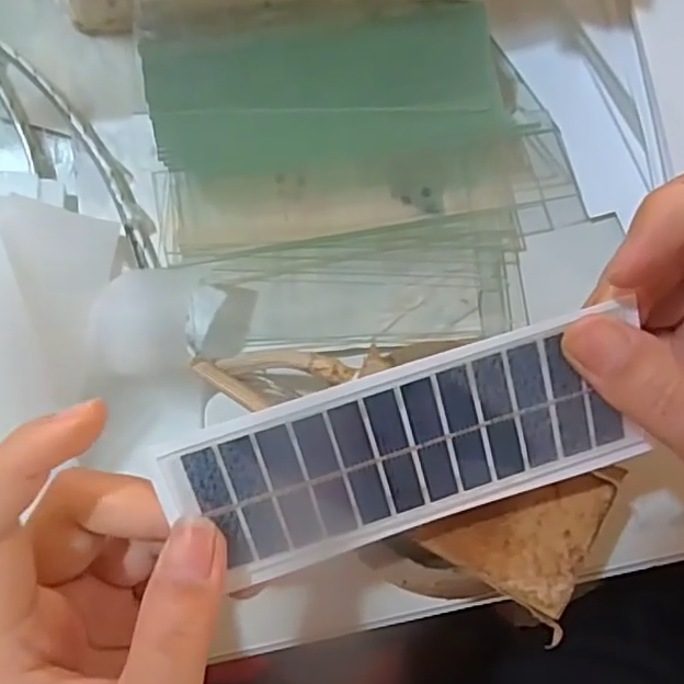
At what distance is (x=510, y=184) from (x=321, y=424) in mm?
162

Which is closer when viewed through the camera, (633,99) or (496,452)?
(496,452)

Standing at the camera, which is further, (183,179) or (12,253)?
(183,179)

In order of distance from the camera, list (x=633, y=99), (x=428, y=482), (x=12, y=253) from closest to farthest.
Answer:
1. (x=428, y=482)
2. (x=12, y=253)
3. (x=633, y=99)

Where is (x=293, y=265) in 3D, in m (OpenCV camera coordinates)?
(-0.020, -0.032, 0.279)

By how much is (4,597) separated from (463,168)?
229 millimetres

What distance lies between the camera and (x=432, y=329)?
27.9cm

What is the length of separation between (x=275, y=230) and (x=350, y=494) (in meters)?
0.127

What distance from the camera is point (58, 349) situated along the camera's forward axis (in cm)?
25.1

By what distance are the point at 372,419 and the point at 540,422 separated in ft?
0.165

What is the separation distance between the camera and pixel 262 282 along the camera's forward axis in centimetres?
27.6

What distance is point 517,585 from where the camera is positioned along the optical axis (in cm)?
22.9

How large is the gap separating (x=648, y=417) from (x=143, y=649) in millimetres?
148

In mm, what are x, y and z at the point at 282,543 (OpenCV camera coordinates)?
(-17, 59, 196)

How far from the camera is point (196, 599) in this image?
183mm

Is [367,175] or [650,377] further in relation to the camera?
[367,175]

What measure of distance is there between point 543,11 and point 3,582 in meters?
0.303

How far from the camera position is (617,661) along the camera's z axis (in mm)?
439

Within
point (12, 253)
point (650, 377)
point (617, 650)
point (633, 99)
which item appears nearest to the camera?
point (650, 377)

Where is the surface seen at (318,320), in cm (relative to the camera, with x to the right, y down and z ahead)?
(-1.0, -0.9, 27.9)

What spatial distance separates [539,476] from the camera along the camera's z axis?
0.203 metres

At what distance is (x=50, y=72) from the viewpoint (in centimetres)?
28.3

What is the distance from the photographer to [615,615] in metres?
0.443
